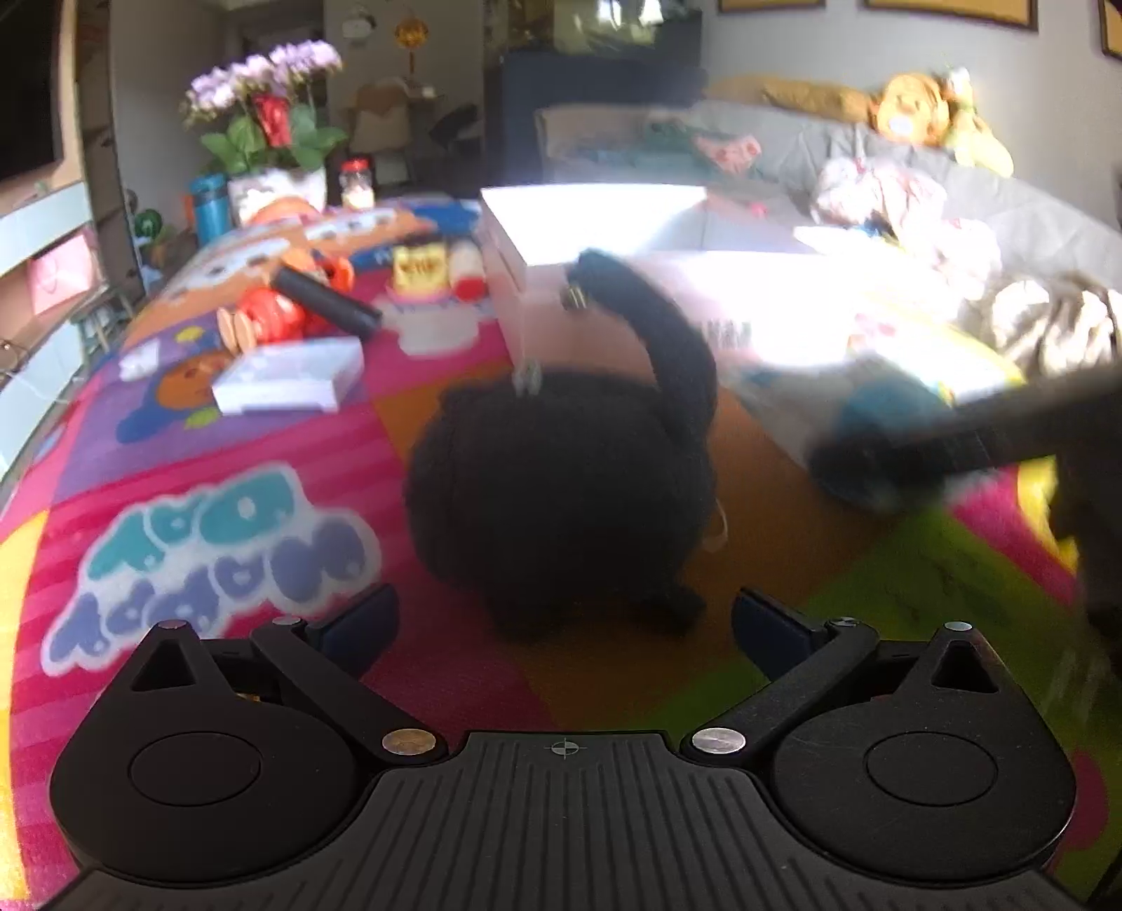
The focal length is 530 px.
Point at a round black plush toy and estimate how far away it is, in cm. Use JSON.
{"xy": [555, 491], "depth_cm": 12.3}
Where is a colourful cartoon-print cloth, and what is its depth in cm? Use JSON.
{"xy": [153, 507], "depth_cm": 18.3}
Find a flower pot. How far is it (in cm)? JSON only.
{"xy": [251, 191], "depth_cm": 89.6}
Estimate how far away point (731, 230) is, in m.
0.371
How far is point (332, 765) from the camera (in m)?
0.053
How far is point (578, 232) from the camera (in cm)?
38.6
